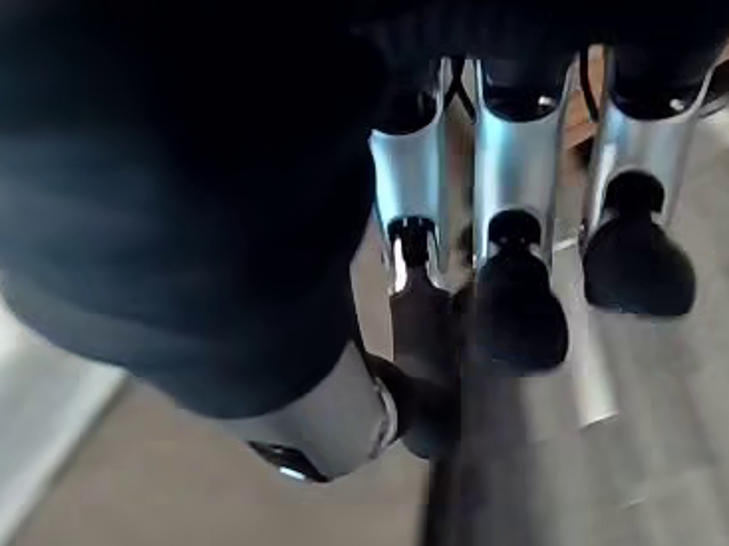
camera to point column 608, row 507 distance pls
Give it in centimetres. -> 60.9 centimetres
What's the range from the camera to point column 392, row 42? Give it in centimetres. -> 7.7 centimetres
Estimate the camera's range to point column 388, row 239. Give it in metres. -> 0.145 metres
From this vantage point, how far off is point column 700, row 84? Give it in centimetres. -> 12.1 centimetres
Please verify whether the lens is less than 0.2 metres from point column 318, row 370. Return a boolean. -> true
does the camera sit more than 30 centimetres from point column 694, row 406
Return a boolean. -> true
